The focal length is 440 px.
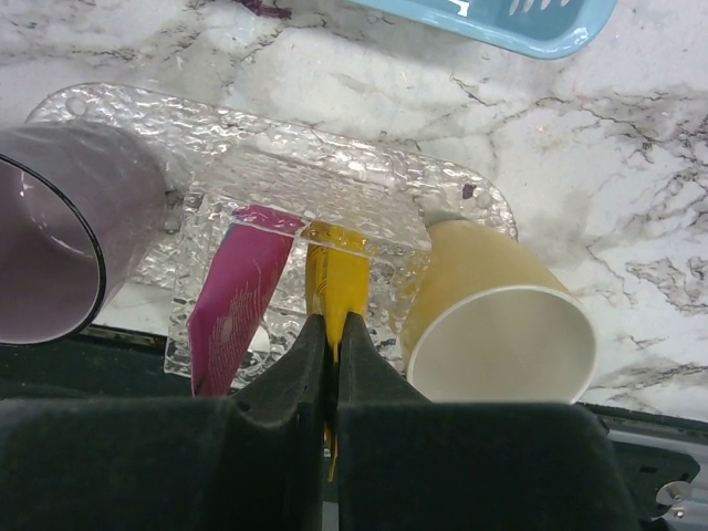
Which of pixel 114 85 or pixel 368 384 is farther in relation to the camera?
pixel 114 85

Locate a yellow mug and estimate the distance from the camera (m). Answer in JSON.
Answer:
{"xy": [498, 321], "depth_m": 0.249}

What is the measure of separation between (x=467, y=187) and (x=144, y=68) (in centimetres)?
18.7

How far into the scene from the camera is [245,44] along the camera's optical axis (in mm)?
219

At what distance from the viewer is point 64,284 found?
0.222m

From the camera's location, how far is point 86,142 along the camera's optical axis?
0.645ft

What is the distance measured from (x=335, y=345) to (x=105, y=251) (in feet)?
0.362

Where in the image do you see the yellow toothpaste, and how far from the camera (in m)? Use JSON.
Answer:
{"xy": [334, 271], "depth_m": 0.155}

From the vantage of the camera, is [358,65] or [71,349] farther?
[71,349]

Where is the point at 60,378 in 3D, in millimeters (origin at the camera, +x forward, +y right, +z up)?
(307, -213, -79)

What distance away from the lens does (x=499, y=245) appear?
0.665ft

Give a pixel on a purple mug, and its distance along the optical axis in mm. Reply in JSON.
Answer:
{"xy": [50, 238], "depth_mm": 244}

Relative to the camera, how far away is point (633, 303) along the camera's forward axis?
29.4 cm

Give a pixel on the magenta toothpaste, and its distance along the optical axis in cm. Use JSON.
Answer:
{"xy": [238, 292], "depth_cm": 14.3}

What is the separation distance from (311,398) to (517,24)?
0.185m

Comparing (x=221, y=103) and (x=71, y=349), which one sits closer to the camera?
(x=221, y=103)

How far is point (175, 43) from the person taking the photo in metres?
0.218

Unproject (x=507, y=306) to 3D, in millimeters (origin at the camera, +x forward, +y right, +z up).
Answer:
(247, 85, -22)

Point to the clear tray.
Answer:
[133, 122]

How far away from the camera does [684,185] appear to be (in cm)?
25.8

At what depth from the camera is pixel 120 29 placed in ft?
0.703

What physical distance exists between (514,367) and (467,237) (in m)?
0.071
